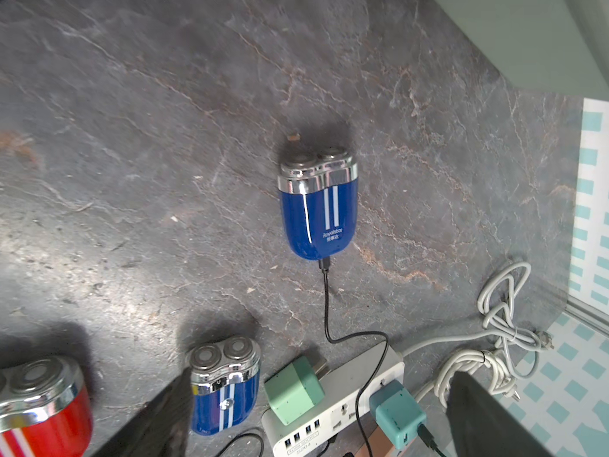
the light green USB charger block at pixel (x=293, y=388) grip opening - 4.5 centimetres
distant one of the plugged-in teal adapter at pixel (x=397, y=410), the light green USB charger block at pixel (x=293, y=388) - the plugged-in teal adapter
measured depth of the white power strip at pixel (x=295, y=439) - 27.7 centimetres
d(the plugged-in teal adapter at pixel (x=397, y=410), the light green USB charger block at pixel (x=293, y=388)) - 11.9 centimetres
